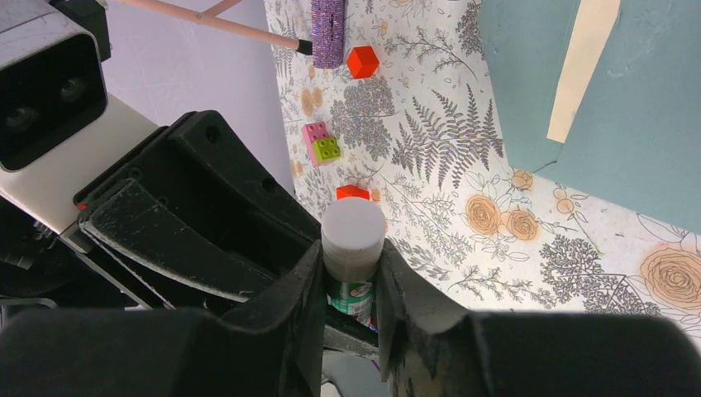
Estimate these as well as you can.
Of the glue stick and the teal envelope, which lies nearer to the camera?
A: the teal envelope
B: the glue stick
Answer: B
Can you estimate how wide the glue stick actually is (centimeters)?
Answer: 1.7 cm
